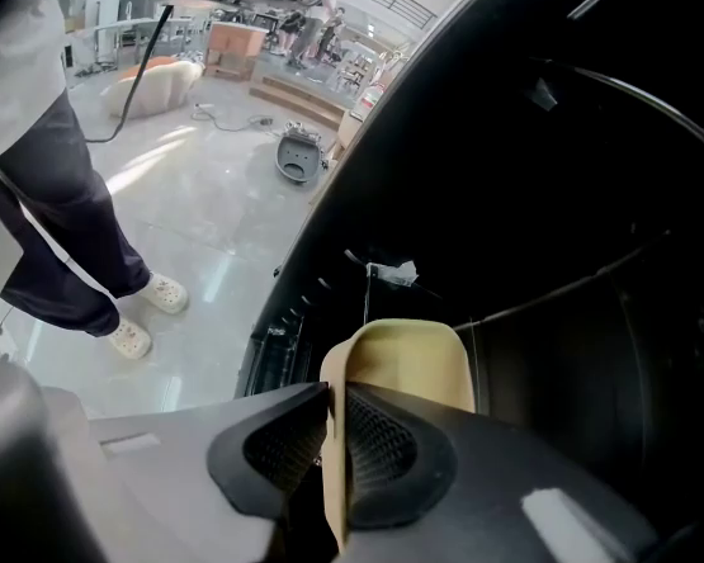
Q: Estimate the distance between the camera and the surface at (231, 200). Answer in meters.
A: About 0.829 m from the camera.
Q: Depth-wise, which is further back, the surface at (272, 263) or the surface at (311, 180)?
A: The surface at (311, 180), I'd say.
Q: Find the depth of the surface at (183, 208). Answer in meters.
A: The surface at (183, 208) sits about 0.683 m away.
Q: Does the camera see the surface at (206, 316) from a shorter distance than the surface at (343, 128)? Yes or no?
A: yes
Q: Is the surface at (232, 170) less than 2 m away from where the picture was taken? Yes or no?
A: yes
Q: If you measured straight from the surface at (231, 200) to the surface at (232, 170) with a ruler, what would you get in meters?
A: 0.253 m or so.
Q: how far the surface at (311, 180) from the surface at (343, 128)
Answer in meters.
A: ~0.393 m
